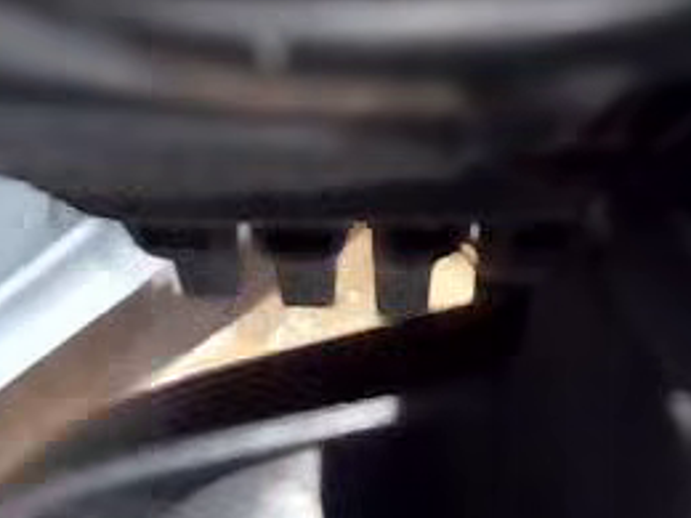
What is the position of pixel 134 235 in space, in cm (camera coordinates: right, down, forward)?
(-3.0, -0.3, 11.4)

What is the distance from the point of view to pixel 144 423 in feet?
0.250

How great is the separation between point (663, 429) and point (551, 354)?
0.011 metres

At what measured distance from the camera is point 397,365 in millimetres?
71

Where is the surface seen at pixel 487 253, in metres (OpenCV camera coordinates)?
(0.017, 0.000, 0.098)

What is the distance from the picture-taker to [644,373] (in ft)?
0.140

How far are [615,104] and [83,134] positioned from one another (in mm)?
37

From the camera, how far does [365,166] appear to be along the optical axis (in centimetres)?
6.1

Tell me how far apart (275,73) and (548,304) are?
2.3 centimetres

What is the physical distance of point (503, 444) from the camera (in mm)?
58

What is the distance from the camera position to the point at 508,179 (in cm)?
6.4

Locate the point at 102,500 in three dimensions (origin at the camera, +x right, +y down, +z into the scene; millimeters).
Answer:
(-29, 28, 91)

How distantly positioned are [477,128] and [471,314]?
0.081ft

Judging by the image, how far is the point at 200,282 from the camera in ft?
0.412

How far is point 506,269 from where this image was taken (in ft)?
0.324

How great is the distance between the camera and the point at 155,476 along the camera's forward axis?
73 mm
